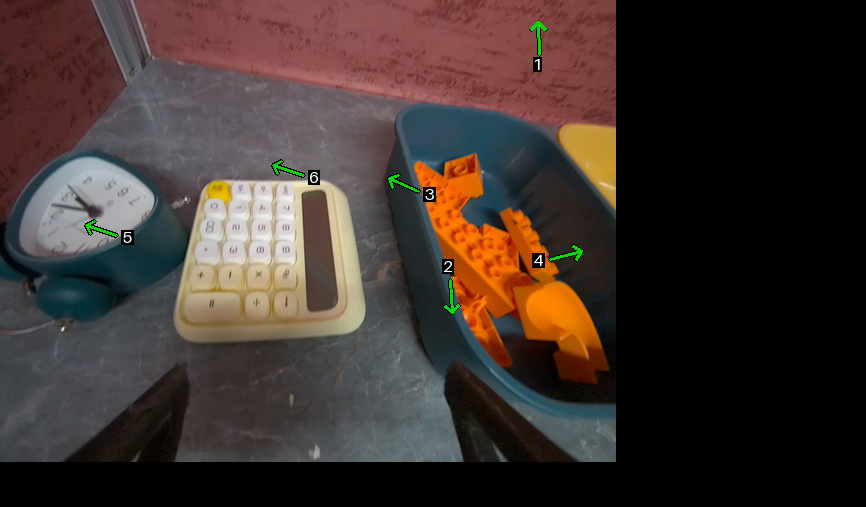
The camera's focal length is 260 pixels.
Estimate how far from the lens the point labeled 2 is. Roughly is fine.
about 5 in
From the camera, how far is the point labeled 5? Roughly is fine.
about 6 in
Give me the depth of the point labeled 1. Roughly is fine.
about 13 in
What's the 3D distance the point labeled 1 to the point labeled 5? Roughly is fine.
about 21 in
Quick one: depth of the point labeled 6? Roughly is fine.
about 11 in
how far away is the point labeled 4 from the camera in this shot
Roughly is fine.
about 8 in
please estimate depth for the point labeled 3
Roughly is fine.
about 10 in
